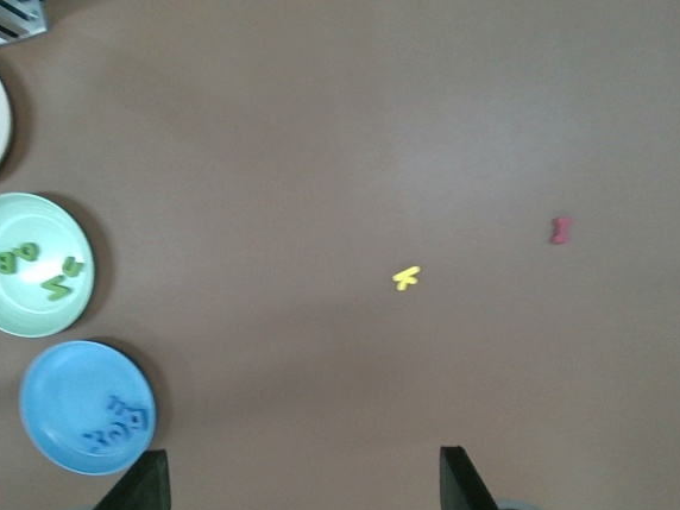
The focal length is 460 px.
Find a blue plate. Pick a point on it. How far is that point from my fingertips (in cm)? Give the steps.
Where the fingertips would meet: at (306, 454), depth ≈ 16.4 cm
Blue plate: at (87, 401), depth ≈ 66.3 cm
Ahead = object depth - fingertip depth = 66.3 - 16.4 = 49.9 cm
Right of the fingertips ≈ -35.1 cm
Down from the fingertips ≈ 10.6 cm
Distance = √(ahead² + right² + down²) = √(49.9² + (-35.1)² + 10.6²) = 61.9 cm
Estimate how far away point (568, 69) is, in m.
0.549
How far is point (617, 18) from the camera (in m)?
0.537
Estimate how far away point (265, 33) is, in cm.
57.7
